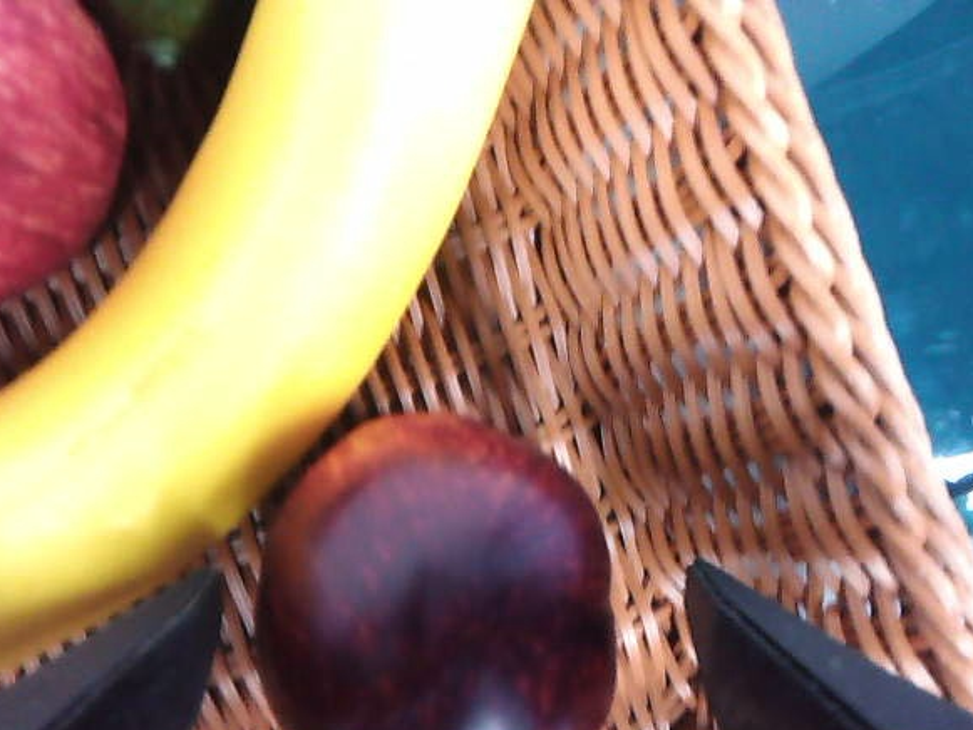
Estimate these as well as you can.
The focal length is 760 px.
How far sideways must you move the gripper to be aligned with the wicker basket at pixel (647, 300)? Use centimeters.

Right by 3.5 cm.

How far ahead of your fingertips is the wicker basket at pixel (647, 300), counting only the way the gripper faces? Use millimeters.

Around 35 mm.

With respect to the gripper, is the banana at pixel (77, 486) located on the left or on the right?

Left.

